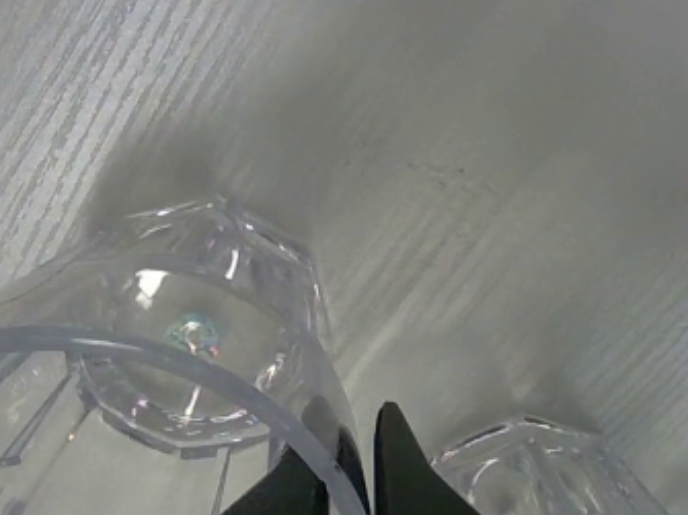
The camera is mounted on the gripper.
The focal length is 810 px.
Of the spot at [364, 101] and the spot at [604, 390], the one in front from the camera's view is the spot at [364, 101].
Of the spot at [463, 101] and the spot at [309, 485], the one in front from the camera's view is the spot at [309, 485].
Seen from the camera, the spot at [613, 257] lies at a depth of 0.20 meters.
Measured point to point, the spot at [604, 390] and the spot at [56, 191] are 0.14 meters apart.
